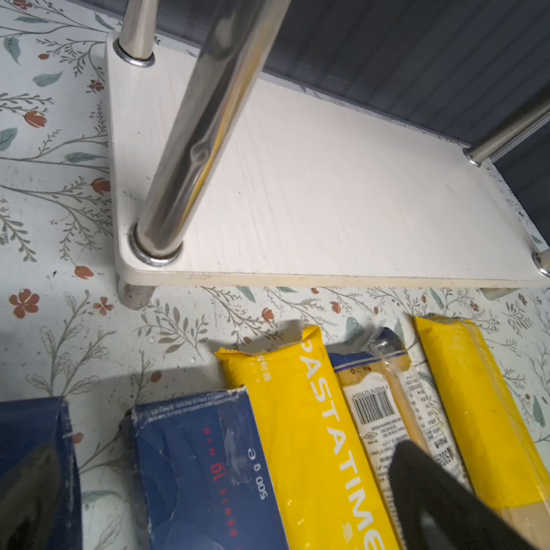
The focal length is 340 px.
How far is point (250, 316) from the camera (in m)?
0.272
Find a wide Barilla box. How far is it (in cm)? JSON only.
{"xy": [209, 494], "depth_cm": 16.6}
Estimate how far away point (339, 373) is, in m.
0.261
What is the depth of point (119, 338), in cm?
22.0
